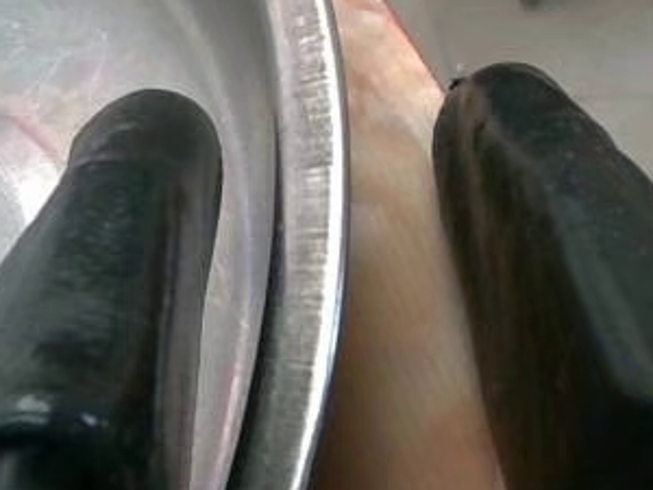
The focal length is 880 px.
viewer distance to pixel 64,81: 139 millimeters.
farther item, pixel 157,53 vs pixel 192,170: Pixel 157,53.
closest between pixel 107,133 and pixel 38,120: Pixel 107,133.
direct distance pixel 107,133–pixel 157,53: 50 millimeters.
